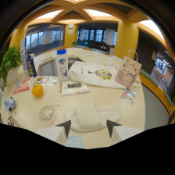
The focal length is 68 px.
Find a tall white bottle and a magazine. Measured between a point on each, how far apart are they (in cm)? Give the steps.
Tall white bottle: pixel (62, 65), depth: about 36.2 cm
Magazine: pixel (73, 88), depth: about 37.9 cm
Difference in the image plane: about 14.4 cm
Depth difference = 37.9 - 36.2 = 1.7 cm
Straight-line distance = sqrt(difference in the image plane^2 + depth difference^2) = sqrt(14.4^2 + 1.7^2) = 14.5 cm
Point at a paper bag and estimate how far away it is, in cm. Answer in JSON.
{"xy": [127, 72], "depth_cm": 41.7}
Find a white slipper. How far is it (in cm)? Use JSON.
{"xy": [89, 115], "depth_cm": 23.1}
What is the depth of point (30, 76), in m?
0.411
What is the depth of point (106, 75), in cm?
53.5
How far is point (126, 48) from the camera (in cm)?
182.3
